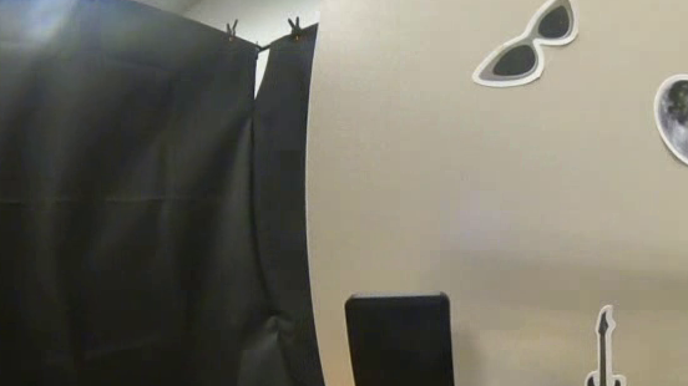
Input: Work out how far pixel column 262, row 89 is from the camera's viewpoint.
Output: Its depth is about 120.5 cm.
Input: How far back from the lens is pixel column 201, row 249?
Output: Estimated at 103.3 cm.
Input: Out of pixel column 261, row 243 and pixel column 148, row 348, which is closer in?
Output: pixel column 148, row 348
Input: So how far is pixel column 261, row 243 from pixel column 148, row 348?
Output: I get 44.9 cm.
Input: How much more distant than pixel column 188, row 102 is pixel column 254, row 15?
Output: Pixel column 254, row 15 is farther by 35.9 cm.
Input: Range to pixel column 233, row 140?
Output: About 115.0 cm.
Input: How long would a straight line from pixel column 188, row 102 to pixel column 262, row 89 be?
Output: It's about 25.1 cm.
